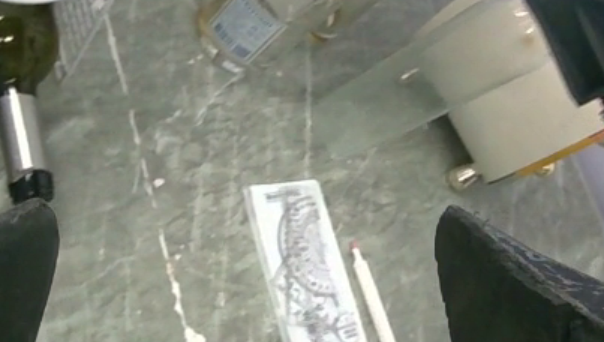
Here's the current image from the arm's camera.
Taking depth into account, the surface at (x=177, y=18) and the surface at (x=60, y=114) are 15.1 cm apart.
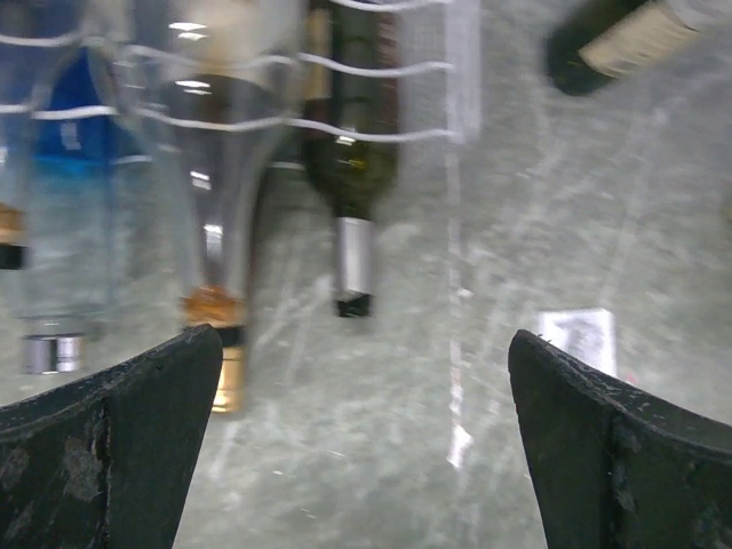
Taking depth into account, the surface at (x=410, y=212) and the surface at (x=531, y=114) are 15.2 cm apart.
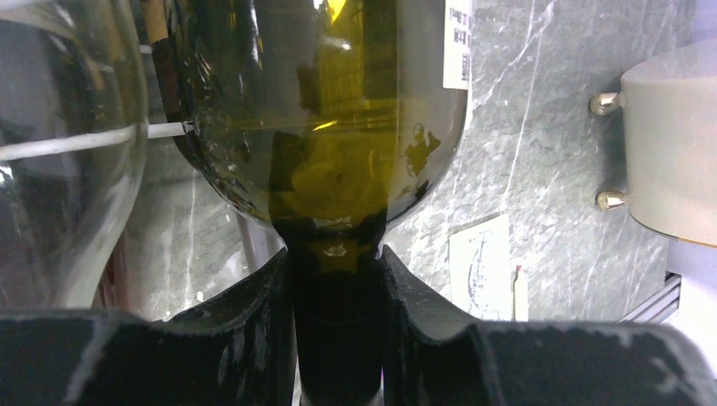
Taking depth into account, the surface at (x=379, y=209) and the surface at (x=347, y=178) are 1.4 cm apart.
